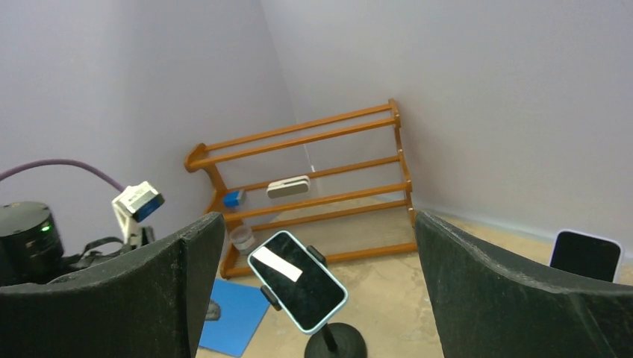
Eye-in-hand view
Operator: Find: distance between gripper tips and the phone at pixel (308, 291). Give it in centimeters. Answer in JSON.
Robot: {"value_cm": 30.0}
